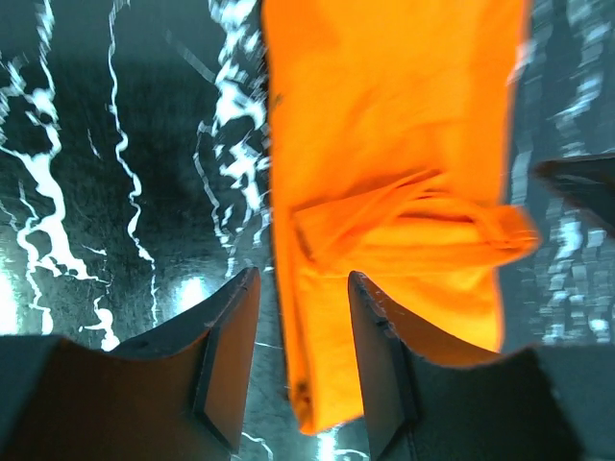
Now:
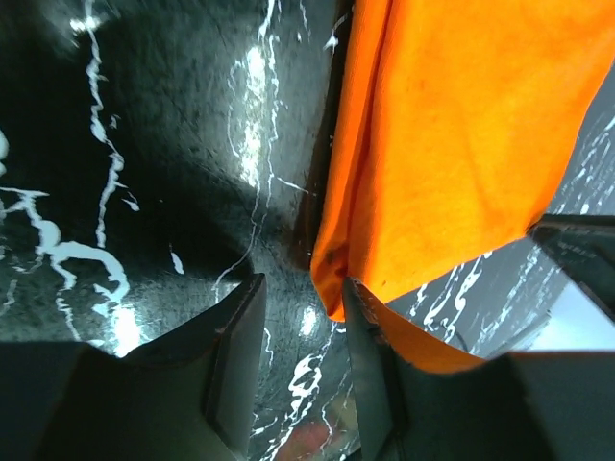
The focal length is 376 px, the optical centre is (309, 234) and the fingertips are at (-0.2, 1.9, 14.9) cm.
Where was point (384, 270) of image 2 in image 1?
[330, 396]
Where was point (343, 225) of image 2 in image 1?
[302, 366]
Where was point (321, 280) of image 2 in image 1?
[296, 405]
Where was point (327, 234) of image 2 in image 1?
[293, 373]
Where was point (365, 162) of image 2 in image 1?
[301, 327]
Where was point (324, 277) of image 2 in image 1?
[298, 402]
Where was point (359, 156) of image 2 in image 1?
[298, 324]
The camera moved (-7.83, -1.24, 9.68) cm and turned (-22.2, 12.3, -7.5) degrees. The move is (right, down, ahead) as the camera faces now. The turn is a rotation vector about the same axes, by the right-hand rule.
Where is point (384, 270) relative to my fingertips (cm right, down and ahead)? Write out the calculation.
In image 1: (330, 396)
Lens distortion: small
With the camera's turn undone = (330, 396) rotated by (22.2, -12.3, 7.5) degrees = (239, 238)
Disparity in x = 239 - 384 = -145 px
Pixels from centre = 239 - 309 = -70 px
Depth = (focal length * move right - pixels from centre * move ahead) / disparity = (376 * (-7.83) - (-70) * 9.68) / (-145) = (-2944.08 - (-677.6)) / (-145) = -2266.48 / (-145) = 15.6 cm
Right of the camera = (x - centre x) * depth / focal length = (384 - 309) * 15.6 / 376 = 3.1 cm
Down from the camera = (y - centre y) * depth / focal length = (270 - 234) * 15.6 / 376 = 1.5 cm
Offset = (right, down, depth) - fingertips = (3.1, 1.5, 15.6) - (-0.2, 1.9, 14.9) = (3.3, -0.4, 0.7) cm
Between the fingers? maybe
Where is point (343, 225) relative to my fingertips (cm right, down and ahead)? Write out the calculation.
In image 1: (302, 366)
Lens distortion: small
With the camera's turn undone = (302, 366) rotated by (22.2, -12.3, 7.5) degrees = (214, 209)
Disparity in x = 214 - 343 = -129 px
Pixels from centre = 214 - 309 = -95 px
Depth = (focal length * move right - pixels from centre * move ahead) / disparity = (376 * (-7.83) - (-95) * 9.68) / (-129) = (-2944.08 - (-919.6)) / (-129) = -2024.48 / (-129) = 15.7 cm
Right of the camera = (x - centre x) * depth / focal length = (343 - 309) * 15.7 / 376 = 1.4 cm
Down from the camera = (y - centre y) * depth / focal length = (225 - 234) * 15.7 / 376 = -0.4 cm
Offset = (right, down, depth) - fingertips = (1.4, -0.4, 15.7) - (-0.2, 1.9, 14.9) = (1.6, -2.3, 0.8) cm
Between the fingers? no
